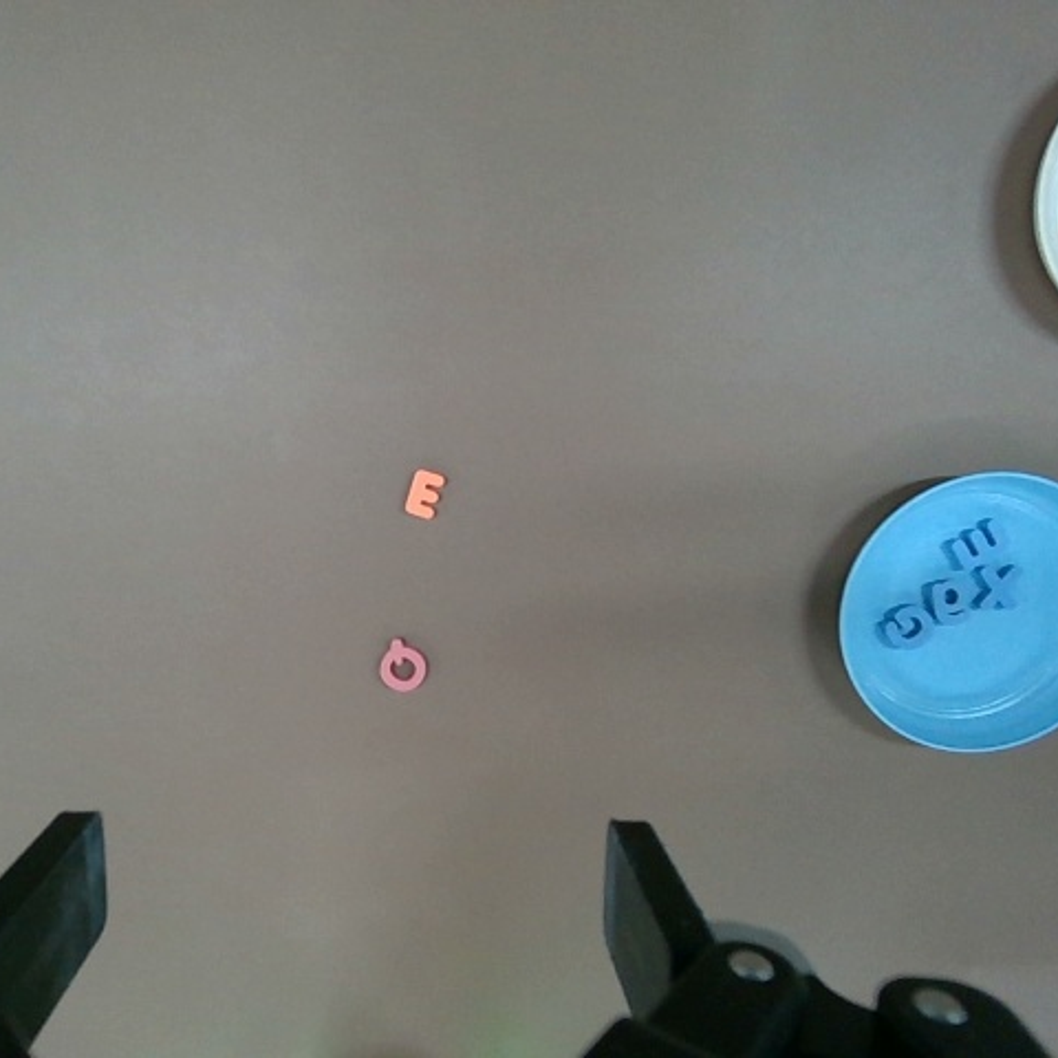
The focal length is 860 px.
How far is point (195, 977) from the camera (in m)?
0.67
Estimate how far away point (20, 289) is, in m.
0.59
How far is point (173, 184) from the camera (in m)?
0.57
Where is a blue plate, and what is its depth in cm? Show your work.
Pixel: (973, 611)
Edge pixels: (974, 477), (974, 750)
Span in pixels = 750 - 477 = 273 px
Actual span ≈ 19.5 cm
Depth = focal length × actual span / span in pixels = 860 × 19.5 / 273 = 61.4 cm
